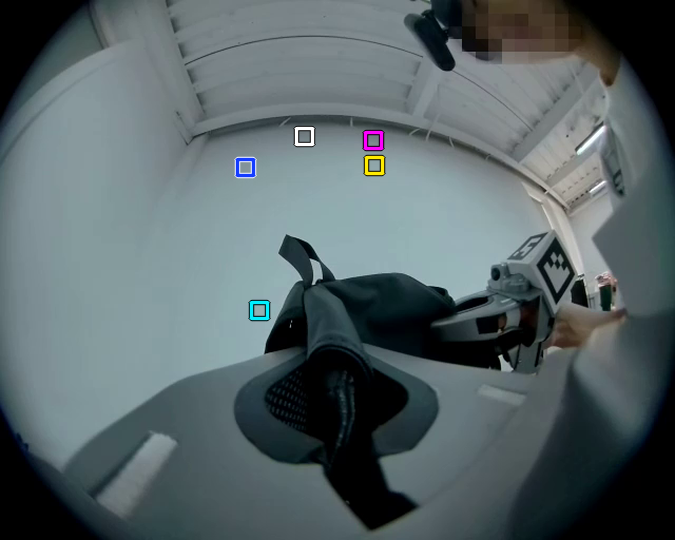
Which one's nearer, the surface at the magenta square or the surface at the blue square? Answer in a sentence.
In the depth comparison of the surface at the magenta square and the surface at the blue square, the closer one is the surface at the blue square.
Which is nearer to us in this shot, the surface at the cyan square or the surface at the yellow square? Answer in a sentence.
Comparing how far the surface at the cyan square and the surface at the yellow square are from the camera, the nearer is the surface at the cyan square.
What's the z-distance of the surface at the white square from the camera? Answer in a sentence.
Seen from the camera, the surface at the white square lies at a depth of 103.9 cm.
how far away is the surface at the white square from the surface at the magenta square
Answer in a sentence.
The 3D distance between the surface at the magenta square and the surface at the white square comes to 57.3 cm.
